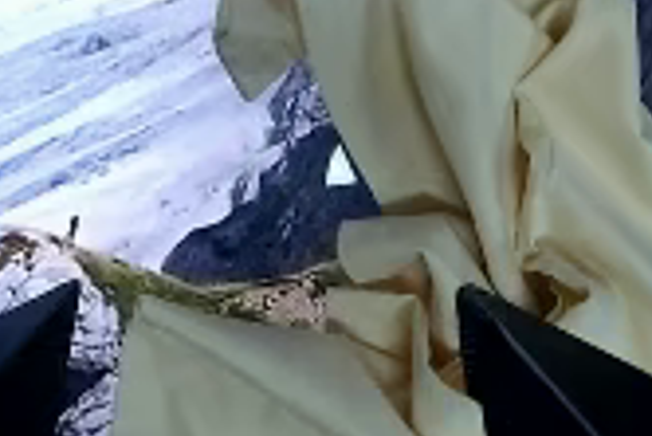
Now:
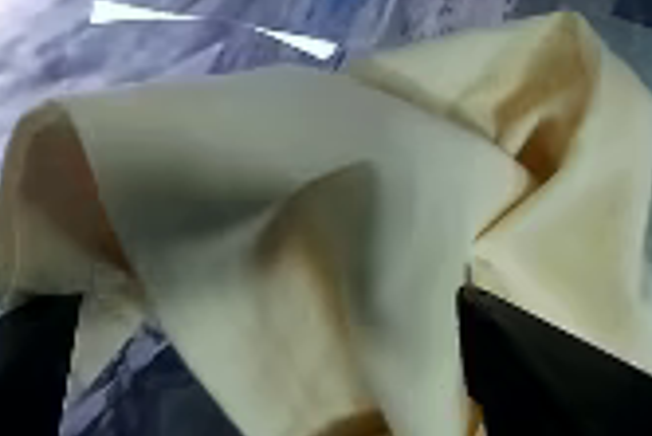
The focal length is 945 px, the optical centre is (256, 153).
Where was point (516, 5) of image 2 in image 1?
out of view
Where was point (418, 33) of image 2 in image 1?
out of view
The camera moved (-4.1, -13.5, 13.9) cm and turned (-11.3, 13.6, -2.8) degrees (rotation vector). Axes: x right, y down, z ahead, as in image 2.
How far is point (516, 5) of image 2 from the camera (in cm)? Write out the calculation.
Match in image 1: out of view, so can't triangulate
Estimated depth: about 28.9 cm
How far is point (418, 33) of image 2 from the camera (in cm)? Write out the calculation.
Match in image 1: out of view, so can't triangulate
Estimated depth: about 26.3 cm
